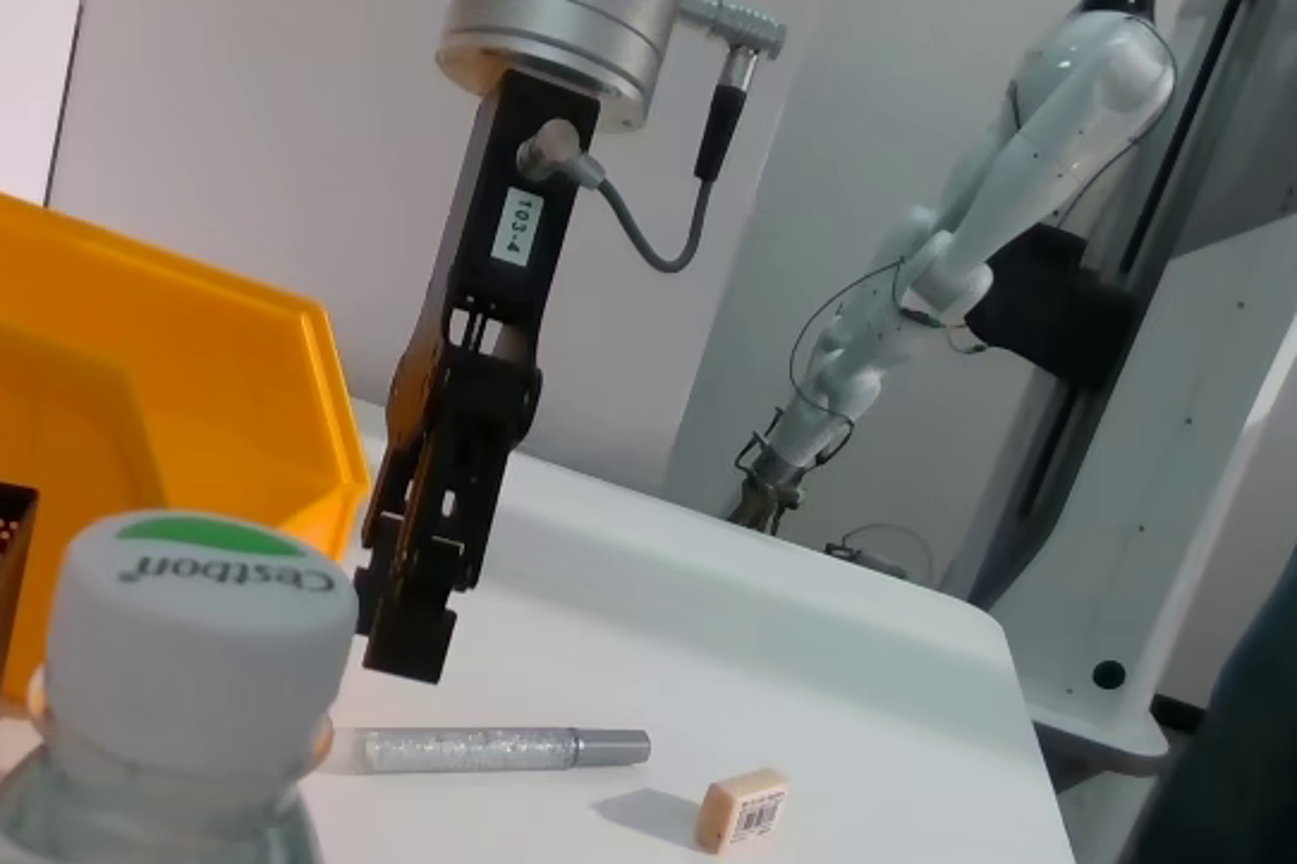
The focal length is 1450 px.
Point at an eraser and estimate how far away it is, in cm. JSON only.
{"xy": [743, 810], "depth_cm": 48.3}
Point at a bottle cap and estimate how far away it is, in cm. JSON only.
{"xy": [197, 628], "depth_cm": 14.6}
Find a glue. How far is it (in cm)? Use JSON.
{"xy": [498, 747], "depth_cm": 49.0}
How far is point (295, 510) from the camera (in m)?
0.530
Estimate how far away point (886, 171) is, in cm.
227.5
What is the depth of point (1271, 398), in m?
1.909
